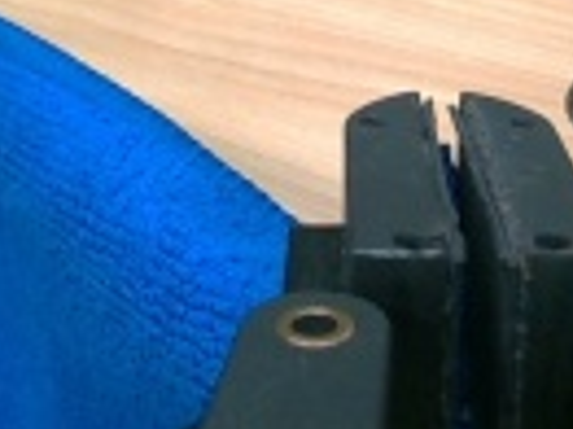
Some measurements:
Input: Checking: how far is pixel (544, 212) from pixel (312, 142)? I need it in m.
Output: About 0.268 m, straight-line.
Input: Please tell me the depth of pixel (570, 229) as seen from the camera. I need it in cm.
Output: It's about 7.7 cm away.
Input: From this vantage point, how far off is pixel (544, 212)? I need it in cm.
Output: It's roughly 8.0 cm from the lens.
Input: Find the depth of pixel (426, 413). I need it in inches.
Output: Depth: 3.1 in.
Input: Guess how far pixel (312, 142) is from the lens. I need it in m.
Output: 0.347 m from the camera.
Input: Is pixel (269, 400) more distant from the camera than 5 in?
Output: No
